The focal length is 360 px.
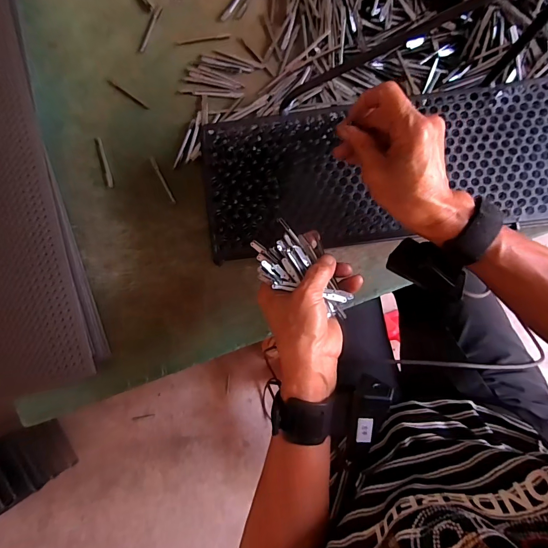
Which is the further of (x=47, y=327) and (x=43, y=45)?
(x=43, y=45)

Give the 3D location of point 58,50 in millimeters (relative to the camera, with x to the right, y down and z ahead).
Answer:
(-287, -298, 474)

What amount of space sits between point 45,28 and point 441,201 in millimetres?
550

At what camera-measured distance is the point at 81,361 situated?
40.7 cm

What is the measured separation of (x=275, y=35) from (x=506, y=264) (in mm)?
383

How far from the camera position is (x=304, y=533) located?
285mm

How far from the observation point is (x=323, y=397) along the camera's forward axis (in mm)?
291

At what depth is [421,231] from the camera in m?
0.30

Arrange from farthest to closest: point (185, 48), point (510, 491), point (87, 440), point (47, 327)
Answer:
point (87, 440) > point (185, 48) > point (47, 327) > point (510, 491)

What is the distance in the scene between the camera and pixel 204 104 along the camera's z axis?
449 millimetres

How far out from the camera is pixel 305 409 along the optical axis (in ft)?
0.92

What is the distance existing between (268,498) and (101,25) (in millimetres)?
587

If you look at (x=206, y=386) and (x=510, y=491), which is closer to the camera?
(x=510, y=491)

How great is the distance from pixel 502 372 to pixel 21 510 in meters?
1.23

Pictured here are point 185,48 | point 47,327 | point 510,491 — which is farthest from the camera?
point 185,48

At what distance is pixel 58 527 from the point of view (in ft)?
3.25

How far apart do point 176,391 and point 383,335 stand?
71.4 cm

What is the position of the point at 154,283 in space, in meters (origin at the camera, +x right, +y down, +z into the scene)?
(-0.148, 0.012, 0.439)

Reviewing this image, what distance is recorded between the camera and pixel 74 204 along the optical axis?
457 millimetres

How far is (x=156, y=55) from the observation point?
460mm

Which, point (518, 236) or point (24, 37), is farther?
point (24, 37)

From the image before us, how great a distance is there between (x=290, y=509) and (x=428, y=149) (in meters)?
0.30

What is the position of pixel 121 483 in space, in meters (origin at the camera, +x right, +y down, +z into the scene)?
(-0.427, 0.590, 0.997)
